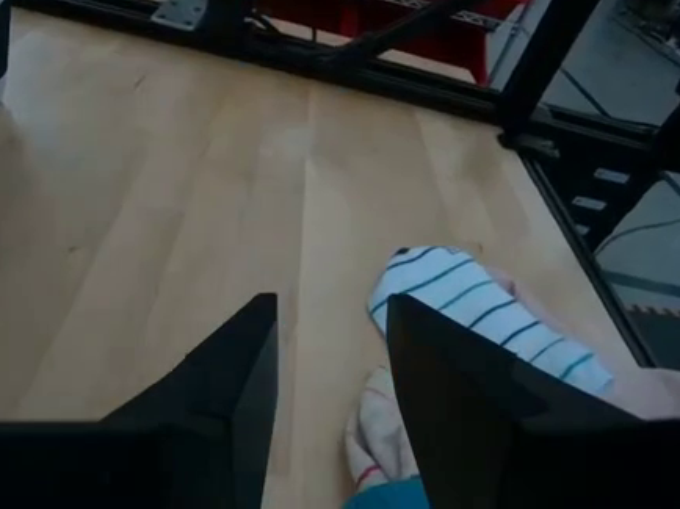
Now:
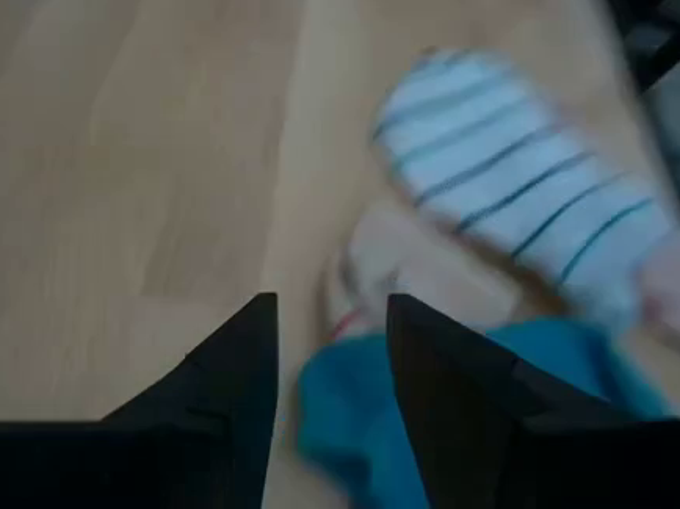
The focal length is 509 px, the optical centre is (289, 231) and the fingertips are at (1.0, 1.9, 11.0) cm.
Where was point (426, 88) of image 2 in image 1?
[407, 272]
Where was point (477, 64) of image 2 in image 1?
[445, 250]
